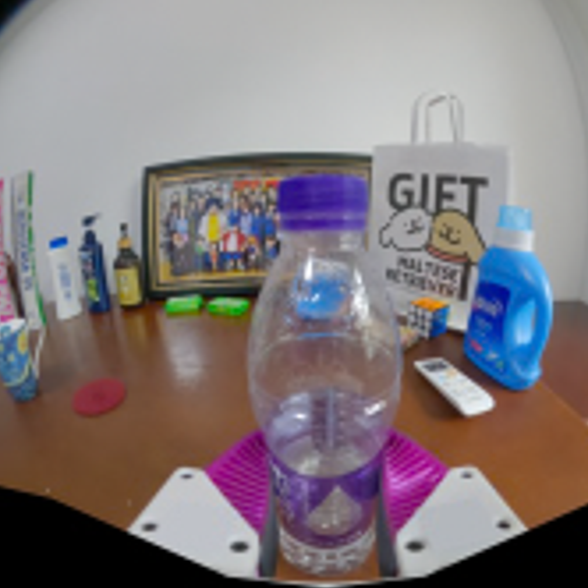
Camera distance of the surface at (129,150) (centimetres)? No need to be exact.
71 centimetres or so.
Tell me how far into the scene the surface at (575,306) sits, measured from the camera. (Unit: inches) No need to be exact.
Close to 31 inches.
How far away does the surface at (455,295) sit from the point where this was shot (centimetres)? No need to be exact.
The depth is 49 centimetres.
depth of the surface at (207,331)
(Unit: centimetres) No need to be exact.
56 centimetres from the camera.
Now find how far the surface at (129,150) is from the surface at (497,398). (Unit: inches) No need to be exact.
I'd say 39 inches.
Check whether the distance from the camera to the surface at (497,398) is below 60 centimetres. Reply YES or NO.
YES
